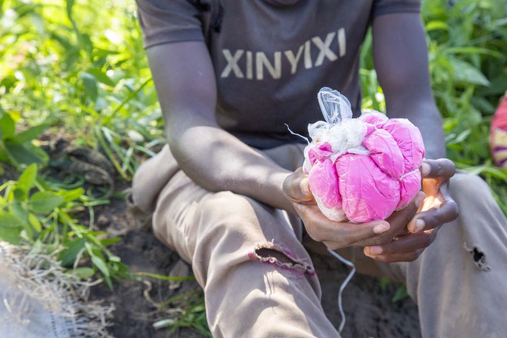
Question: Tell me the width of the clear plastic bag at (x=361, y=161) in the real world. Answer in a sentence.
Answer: The span of the clear plastic bag at (x=361, y=161) from edge to edge is 0.5 feet.

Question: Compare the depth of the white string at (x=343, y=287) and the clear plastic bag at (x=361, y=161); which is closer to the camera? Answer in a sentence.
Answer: Of the two, the white string at (x=343, y=287) and the clear plastic bag at (x=361, y=161), the one nearest the camera is the clear plastic bag.

